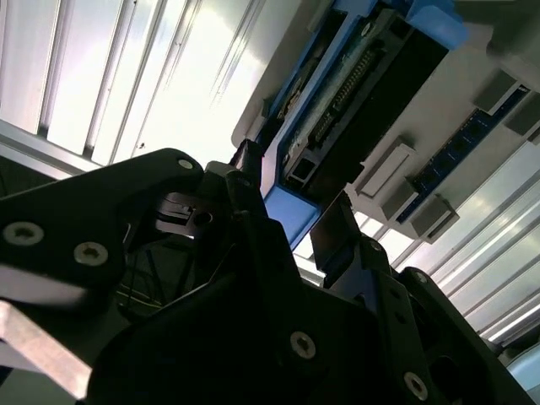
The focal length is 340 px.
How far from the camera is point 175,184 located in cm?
9.7

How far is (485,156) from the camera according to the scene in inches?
11.01

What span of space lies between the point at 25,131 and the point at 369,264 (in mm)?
315

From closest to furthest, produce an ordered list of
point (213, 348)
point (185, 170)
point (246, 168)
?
point (213, 348)
point (185, 170)
point (246, 168)

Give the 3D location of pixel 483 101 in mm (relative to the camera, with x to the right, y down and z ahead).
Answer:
(160, -74, 246)

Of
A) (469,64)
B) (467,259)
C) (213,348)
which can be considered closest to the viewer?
(213,348)

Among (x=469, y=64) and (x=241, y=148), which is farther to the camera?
(x=469, y=64)

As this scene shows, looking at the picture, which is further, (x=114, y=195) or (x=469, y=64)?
(x=469, y=64)

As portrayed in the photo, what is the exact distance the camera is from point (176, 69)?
0.849ft

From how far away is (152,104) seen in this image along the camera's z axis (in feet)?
0.898

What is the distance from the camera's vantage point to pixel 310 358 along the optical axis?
62mm

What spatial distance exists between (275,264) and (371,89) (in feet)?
0.222

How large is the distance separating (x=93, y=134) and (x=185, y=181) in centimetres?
23.6

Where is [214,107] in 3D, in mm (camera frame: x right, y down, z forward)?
(-44, -76, 273)

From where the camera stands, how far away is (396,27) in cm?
10.0

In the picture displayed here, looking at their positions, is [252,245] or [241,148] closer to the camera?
[252,245]

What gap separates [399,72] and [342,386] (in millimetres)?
91

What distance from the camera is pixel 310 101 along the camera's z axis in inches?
5.48

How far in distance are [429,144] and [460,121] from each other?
1.10 inches

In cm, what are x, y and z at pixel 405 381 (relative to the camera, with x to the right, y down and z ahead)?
(2.7, 3.6, 6.5)

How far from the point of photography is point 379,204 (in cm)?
30.3

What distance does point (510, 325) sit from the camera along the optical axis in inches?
15.61

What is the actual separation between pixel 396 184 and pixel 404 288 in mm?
212
